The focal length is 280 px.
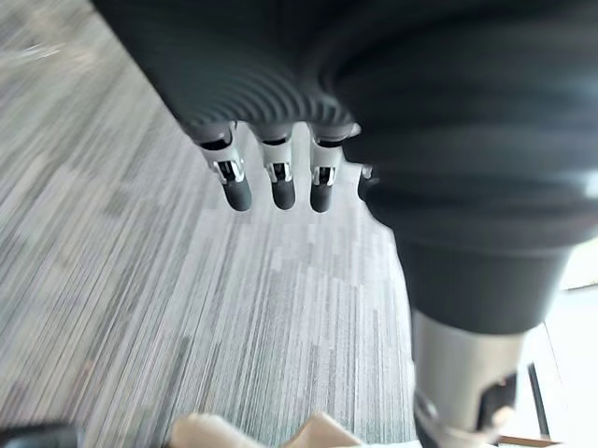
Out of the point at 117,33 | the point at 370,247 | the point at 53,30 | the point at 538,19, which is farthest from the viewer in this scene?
the point at 370,247

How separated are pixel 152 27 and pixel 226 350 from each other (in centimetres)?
66.3

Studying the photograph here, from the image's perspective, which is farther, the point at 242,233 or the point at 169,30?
the point at 242,233

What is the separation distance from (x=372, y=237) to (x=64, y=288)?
2.894 ft

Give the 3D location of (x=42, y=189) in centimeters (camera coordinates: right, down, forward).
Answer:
(-50.0, -8.1, 53.4)

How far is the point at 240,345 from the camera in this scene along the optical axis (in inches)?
25.61

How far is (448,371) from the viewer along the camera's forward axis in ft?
0.236

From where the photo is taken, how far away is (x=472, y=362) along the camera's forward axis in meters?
0.068

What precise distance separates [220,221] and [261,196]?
15.6cm

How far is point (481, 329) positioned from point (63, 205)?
2.308 feet

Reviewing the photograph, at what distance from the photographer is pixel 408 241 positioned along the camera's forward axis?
0.219 feet

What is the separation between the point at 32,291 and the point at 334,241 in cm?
72.9

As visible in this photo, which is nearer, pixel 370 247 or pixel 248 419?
pixel 248 419

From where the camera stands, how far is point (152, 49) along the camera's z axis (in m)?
0.067

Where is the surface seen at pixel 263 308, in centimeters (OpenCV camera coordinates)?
(-11.1, 19.1, 71.1)

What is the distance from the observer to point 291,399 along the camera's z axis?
26.69 inches

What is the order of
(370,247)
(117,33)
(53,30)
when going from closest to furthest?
(117,33) < (53,30) < (370,247)

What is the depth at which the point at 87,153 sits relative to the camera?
604 millimetres

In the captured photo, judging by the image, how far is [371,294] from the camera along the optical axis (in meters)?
0.950

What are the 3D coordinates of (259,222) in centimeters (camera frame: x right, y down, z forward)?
(-13.5, -2.8, 79.4)

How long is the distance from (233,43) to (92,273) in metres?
0.622

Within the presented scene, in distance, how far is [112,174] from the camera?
2.030 feet

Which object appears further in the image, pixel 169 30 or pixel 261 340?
pixel 261 340
